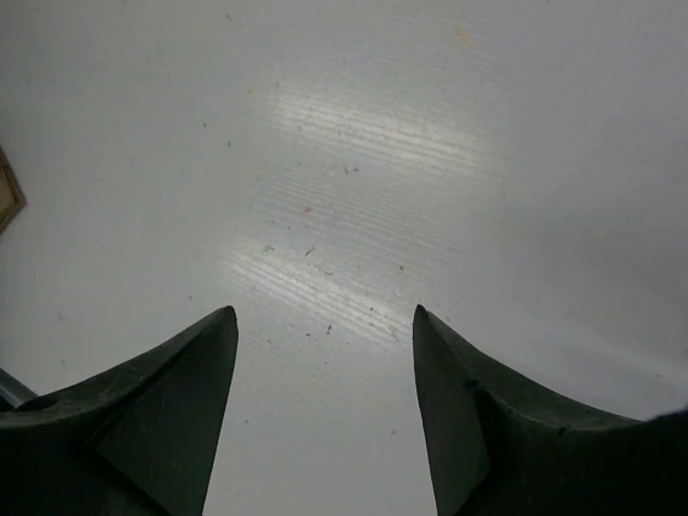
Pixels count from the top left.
Need depth of the spot at (46,168) from the camera. A rough figure will do. Say it as you would aloud.
forty-two centimetres
How much is the distance from the spot at (172,11) to the spot at (520,124)? A rough figure will do. Say it as you would aloud.
twenty-seven centimetres
Let me know the depth of the spot at (101,366). A rough figure will do. Say it as you would aloud.
forty centimetres
Could you work out the distance between the spot at (46,168) and the spot at (174,313)? A rough figure will do. Say it as you would aloud.
nineteen centimetres
